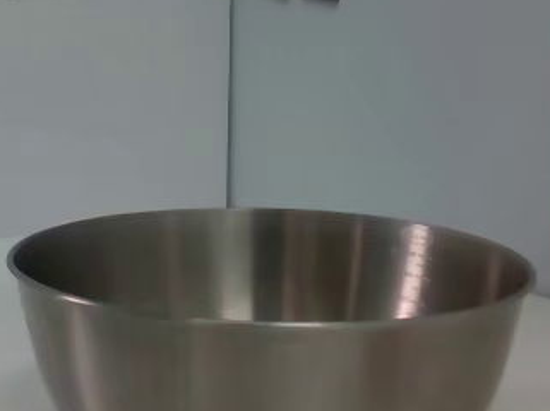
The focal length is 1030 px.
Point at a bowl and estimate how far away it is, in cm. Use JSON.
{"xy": [254, 363], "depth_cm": 35.2}
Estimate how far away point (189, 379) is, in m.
0.36
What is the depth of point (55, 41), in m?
0.91
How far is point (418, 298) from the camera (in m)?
0.50
